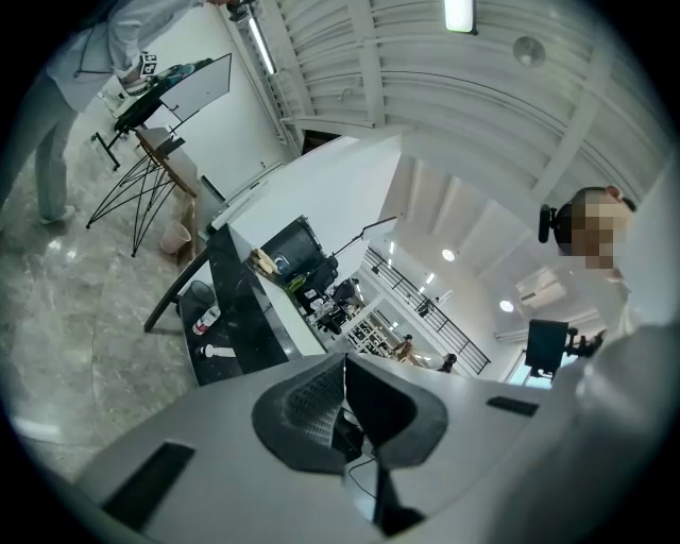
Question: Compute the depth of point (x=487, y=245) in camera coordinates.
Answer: roughly 5010 mm

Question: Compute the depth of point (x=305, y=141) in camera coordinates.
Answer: roughly 2965 mm

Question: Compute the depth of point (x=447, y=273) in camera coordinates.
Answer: roughly 6746 mm

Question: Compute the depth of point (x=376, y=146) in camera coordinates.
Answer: roughly 1385 mm

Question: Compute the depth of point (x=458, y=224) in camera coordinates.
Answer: roughly 5680 mm

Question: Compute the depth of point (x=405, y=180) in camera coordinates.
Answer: roughly 6151 mm

